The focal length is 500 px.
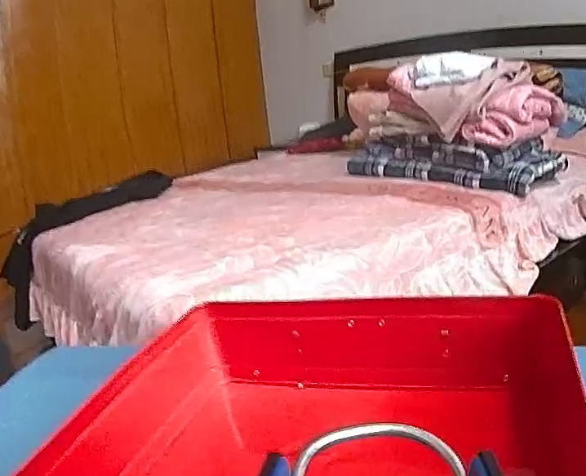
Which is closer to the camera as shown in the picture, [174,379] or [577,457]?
[577,457]

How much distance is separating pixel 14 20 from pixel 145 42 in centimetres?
96.1

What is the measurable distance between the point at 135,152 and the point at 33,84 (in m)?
0.879

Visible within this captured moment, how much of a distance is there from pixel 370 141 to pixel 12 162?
2.352 m

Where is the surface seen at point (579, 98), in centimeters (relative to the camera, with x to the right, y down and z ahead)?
(118.8, -66.1, 186.2)

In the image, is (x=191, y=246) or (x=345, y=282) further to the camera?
(x=191, y=246)

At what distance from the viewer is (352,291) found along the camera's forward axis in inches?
33.01

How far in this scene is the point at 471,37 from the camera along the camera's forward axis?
2.353 m

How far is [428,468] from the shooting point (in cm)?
24.5

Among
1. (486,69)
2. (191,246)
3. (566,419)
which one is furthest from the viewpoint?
(486,69)

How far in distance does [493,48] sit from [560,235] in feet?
4.526

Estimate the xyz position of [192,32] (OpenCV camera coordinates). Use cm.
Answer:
(-77.5, -152.3, 343.6)

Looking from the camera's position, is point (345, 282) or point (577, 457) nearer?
point (577, 457)

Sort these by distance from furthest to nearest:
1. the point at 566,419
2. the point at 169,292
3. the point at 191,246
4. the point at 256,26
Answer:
the point at 256,26 → the point at 191,246 → the point at 169,292 → the point at 566,419

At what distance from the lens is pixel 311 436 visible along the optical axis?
296 millimetres

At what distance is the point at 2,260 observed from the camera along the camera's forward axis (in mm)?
2804

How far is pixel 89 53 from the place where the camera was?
2989 mm

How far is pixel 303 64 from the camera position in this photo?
11.356 ft

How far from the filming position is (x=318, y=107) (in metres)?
3.447

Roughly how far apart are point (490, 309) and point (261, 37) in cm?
384.6

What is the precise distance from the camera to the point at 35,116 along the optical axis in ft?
9.295

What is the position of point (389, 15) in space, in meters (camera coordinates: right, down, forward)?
(0.514, -1.353, 2.763)

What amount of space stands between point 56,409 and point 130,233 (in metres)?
0.918
